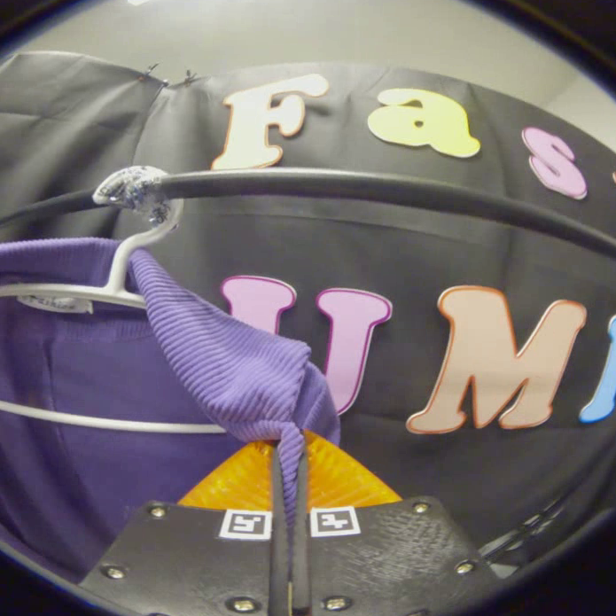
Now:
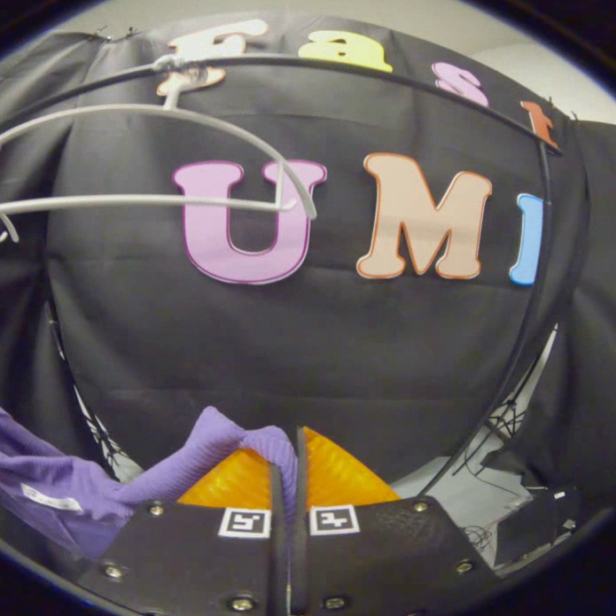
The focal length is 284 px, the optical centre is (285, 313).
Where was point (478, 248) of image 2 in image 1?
[554, 394]
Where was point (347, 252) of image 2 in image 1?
[401, 400]
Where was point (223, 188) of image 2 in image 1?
[273, 313]
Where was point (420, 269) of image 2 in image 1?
[481, 422]
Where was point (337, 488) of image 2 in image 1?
on the gripper
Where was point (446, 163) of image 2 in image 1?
[537, 286]
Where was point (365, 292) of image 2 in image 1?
[412, 439]
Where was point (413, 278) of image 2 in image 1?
[470, 430]
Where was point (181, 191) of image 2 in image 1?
[229, 307]
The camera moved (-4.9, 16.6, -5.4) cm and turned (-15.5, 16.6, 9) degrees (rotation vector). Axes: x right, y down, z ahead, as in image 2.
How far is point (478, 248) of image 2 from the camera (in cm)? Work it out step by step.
Match in image 1: (554, 394)
Lens distortion: too large to triangulate
Depth by eye ≈ 54.4 cm
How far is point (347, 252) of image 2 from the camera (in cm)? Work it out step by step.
Match in image 1: (401, 400)
Lens distortion: too large to triangulate
Depth by eye ≈ 55.4 cm
